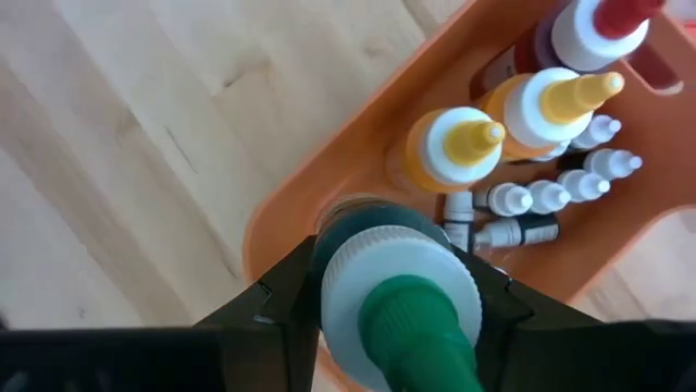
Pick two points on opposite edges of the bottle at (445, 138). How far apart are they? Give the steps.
Actual size ~ 3.0 cm
Edge pixels: (442, 191), (448, 109)
Apparent size = sqrt((448 - 442)**2 + (191 - 109)**2) = 82 px
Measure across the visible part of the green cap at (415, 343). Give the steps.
Actual size ~ 1.5 cm
Edge pixels: (374, 362), (458, 325)
Apparent size = sqrt((458 - 374)**2 + (362 - 325)**2) = 92 px
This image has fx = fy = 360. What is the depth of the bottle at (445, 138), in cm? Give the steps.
Distance = focal length * actual size / apparent size = 360 * 3.0 / 82 = 13.2 cm
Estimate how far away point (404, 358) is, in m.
0.052
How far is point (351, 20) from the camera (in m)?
0.220
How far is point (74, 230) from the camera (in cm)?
21.9
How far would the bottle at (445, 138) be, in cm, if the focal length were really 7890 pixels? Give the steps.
Distance = focal length * actual size / apparent size = 7890 * 3.0 / 82 = 288.7 cm
